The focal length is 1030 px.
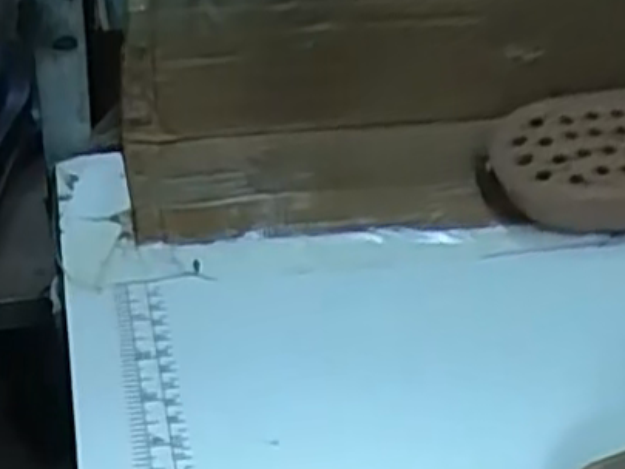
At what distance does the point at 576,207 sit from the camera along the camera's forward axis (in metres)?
0.583

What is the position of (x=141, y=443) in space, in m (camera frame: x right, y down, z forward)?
(-0.078, 0.094, 0.457)

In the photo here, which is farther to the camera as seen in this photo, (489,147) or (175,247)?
(489,147)

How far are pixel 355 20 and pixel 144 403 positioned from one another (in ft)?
0.892

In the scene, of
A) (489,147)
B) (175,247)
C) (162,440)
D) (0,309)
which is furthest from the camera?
(0,309)

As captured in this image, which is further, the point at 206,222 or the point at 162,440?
the point at 206,222

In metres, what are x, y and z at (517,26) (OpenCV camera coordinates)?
(0.120, -0.124, 0.646)

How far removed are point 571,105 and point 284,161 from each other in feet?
0.541

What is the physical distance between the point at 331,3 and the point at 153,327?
0.222 m

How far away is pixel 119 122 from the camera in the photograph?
1.923ft

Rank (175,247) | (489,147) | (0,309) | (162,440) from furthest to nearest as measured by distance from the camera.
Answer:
1. (0,309)
2. (489,147)
3. (175,247)
4. (162,440)

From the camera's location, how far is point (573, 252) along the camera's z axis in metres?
0.576

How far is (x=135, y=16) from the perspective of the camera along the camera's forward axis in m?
0.568

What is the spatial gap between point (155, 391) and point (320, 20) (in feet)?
0.815

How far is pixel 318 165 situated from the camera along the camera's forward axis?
0.597m

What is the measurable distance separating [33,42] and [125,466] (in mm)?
242

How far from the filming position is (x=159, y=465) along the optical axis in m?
0.451

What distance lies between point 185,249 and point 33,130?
0.891 feet

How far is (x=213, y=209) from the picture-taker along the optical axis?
57.1 centimetres

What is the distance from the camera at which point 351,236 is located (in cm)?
56.6

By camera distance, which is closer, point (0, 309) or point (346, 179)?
point (346, 179)

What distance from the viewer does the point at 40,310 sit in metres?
0.668

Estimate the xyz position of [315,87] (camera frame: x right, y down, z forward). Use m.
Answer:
(0.000, -0.087, 0.622)
